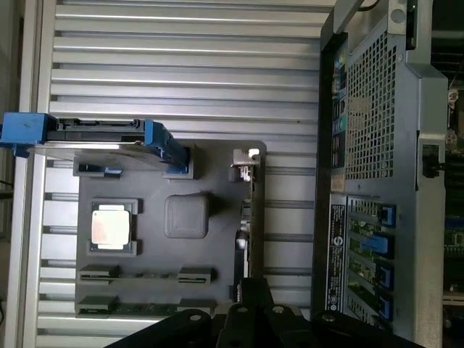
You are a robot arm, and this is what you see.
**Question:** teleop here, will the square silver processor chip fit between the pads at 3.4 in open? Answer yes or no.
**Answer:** yes

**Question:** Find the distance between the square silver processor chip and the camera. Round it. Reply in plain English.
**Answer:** Depth: 12 in.

